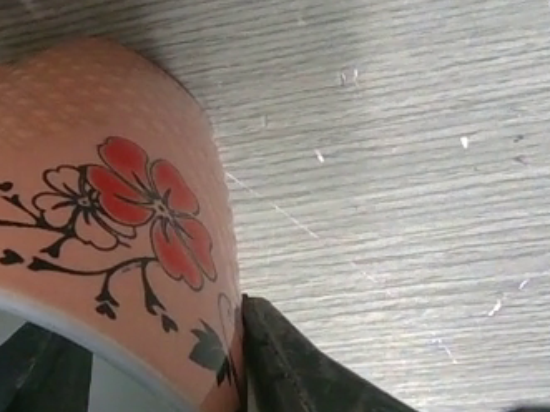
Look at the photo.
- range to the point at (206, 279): 10.7 centimeters.
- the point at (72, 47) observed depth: 15.4 centimeters.
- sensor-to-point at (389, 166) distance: 18.6 centimeters.
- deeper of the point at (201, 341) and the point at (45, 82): The point at (45, 82).
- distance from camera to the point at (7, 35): 16.6 centimeters.
